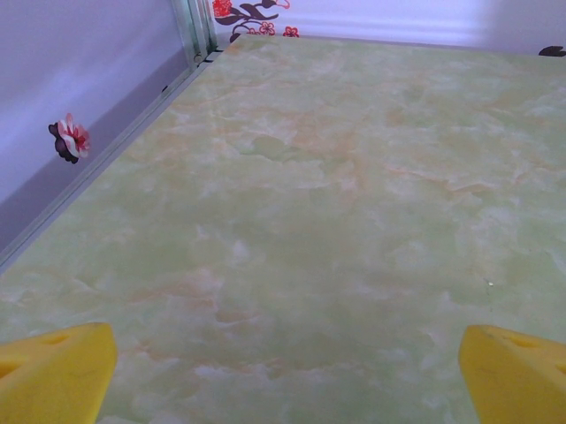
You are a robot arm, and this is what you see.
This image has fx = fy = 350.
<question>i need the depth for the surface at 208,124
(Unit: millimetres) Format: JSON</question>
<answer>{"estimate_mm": 302}</answer>
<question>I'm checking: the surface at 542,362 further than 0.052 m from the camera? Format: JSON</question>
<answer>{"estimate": true}</answer>
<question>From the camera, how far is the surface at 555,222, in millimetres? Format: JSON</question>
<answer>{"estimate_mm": 207}</answer>
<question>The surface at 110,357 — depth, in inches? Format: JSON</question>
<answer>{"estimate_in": 3.6}</answer>
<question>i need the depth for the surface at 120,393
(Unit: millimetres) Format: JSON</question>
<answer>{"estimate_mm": 157}</answer>
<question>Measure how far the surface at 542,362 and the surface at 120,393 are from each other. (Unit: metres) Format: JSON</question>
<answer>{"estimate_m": 0.163}</answer>
